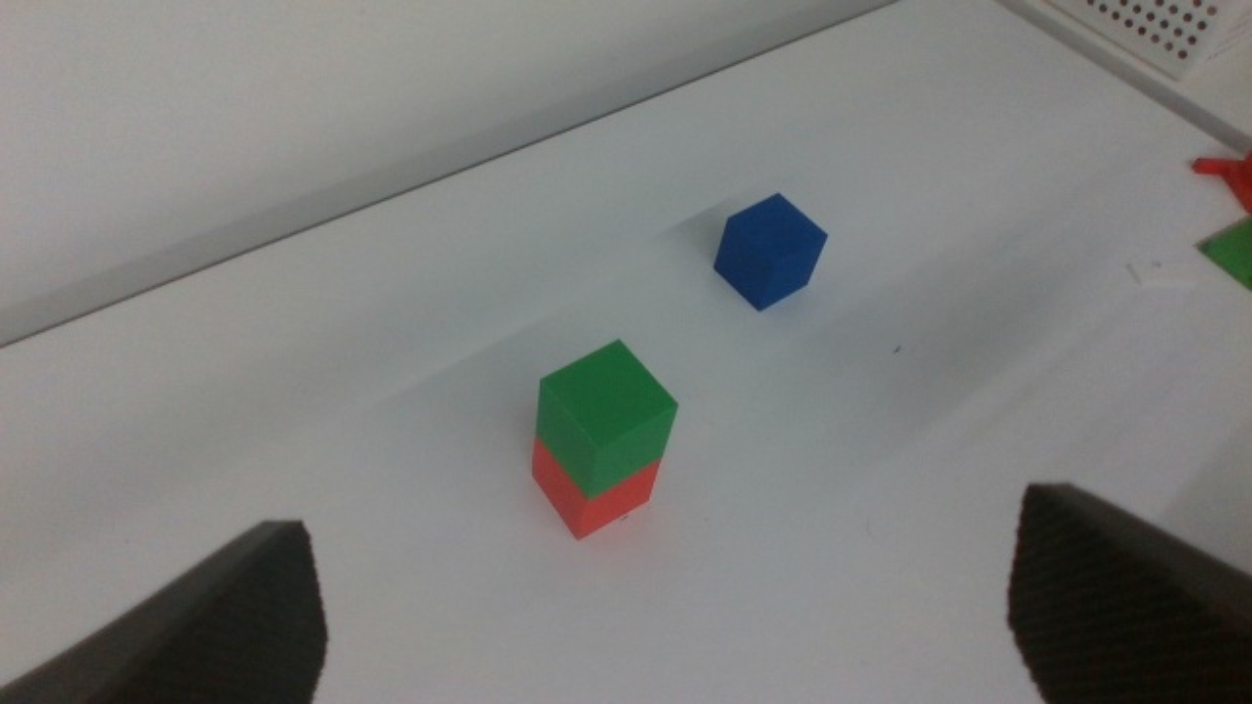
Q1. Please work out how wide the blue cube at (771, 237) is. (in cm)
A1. About 7.0 centimeters across.

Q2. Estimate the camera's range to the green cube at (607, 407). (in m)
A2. It's roughly 0.427 meters from the lens.

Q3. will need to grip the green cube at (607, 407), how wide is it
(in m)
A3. Probably around 0.064 meters.

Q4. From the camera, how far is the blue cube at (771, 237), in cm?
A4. That's 59.2 centimeters.

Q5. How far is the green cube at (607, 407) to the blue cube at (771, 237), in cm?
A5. Close to 22.1 centimeters.

